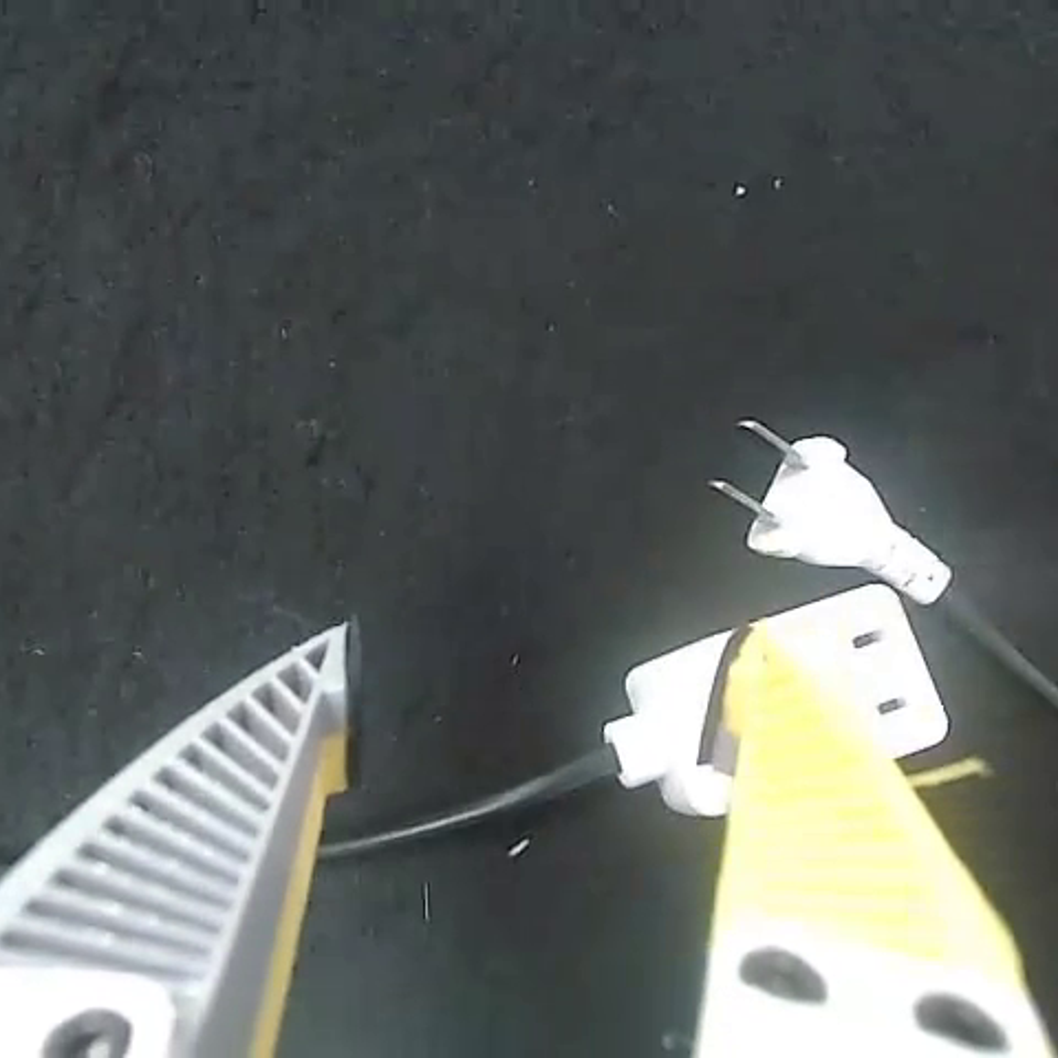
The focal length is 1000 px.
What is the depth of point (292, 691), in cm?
11.2
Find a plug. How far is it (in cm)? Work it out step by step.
Pixel: (821, 516)
Opposite edges: (820, 565), (850, 466)
Size in pixels = sqrt((850 - 820)**2 + (565 - 466)**2) = 103 px
True size ~ 2.0 cm
Depth = focal length * true size / size in pixels = 1000 * 2.0 / 103 = 19.4 cm
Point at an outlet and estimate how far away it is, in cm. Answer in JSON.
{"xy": [860, 627], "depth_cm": 16.3}
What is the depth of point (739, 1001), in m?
0.071
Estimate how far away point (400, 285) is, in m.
0.196
